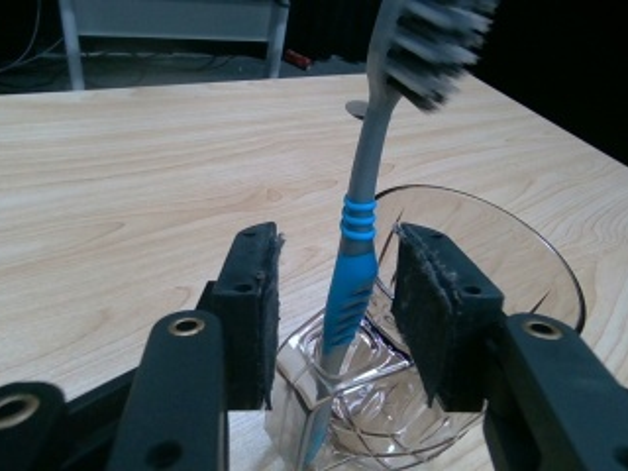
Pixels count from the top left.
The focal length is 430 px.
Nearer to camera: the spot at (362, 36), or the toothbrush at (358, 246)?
The toothbrush at (358, 246)
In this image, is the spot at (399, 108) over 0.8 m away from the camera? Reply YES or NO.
NO
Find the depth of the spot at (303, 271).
About 0.260 m
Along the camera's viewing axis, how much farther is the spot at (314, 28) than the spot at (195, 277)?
About 1.991 m
